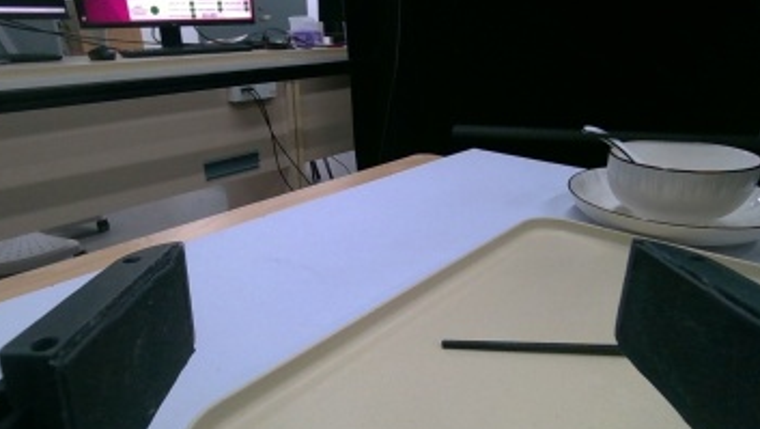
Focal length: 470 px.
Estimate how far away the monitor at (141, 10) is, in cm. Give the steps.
Physical span ≈ 56.3 cm
Edges: (76, 10), (252, 10)
Span in the image = 252 - 76 = 176 px
Depth = focal length * physical span / span in the image = 470 * 56.3 / 176 = 150.3 cm
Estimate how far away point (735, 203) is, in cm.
36.8
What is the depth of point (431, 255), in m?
0.397
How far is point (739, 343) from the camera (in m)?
0.066
